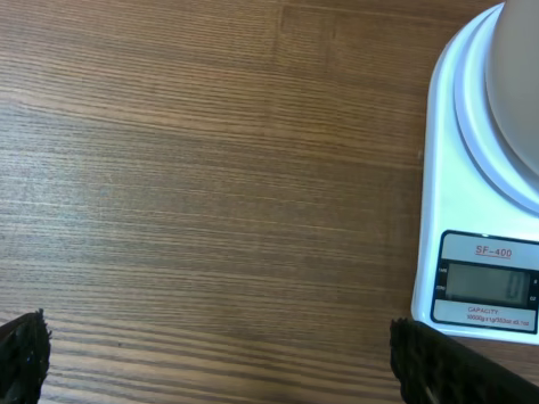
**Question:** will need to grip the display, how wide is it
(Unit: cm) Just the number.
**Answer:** 2.0

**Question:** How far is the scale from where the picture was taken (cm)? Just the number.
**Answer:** 21.7

